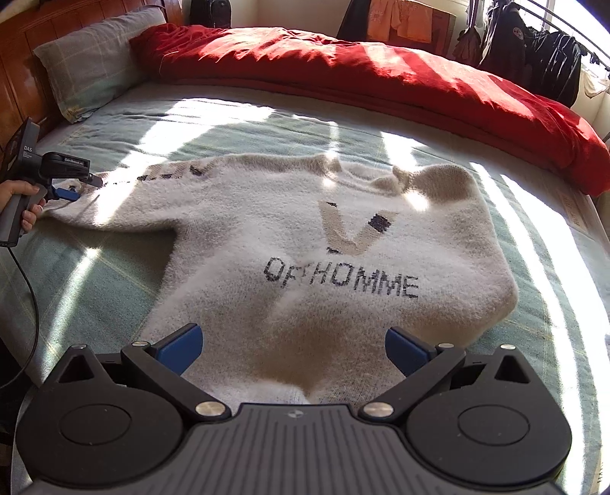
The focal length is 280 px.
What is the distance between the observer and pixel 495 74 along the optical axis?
89.3 cm

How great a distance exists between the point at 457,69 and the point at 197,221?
35.97 inches

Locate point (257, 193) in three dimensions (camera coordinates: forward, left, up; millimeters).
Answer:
(393, 53, 96)

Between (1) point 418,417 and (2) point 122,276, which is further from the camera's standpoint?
(2) point 122,276

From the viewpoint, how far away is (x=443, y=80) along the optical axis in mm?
568

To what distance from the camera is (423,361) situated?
0.300 ft

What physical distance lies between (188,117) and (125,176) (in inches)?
10.07

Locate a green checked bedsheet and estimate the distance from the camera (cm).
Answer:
(114, 274), 31.3 cm

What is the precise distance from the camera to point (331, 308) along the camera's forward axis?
0.226 m

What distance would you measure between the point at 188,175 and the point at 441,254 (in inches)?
15.04

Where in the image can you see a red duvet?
[381, 80]

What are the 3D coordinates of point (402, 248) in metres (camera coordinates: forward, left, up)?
(0.286, -0.114, 0.015)

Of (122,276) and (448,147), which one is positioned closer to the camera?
(122,276)

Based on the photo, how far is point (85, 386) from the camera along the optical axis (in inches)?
2.14

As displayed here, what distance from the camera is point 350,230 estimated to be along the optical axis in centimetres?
31.7

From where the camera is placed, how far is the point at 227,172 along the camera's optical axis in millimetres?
417

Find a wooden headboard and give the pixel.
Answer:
(15, 76)

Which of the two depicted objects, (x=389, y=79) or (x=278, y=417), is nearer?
(x=278, y=417)

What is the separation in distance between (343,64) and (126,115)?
2.074ft

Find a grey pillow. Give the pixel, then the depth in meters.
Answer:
[92,72], 0.642 meters

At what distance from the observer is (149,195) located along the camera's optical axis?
0.388 meters
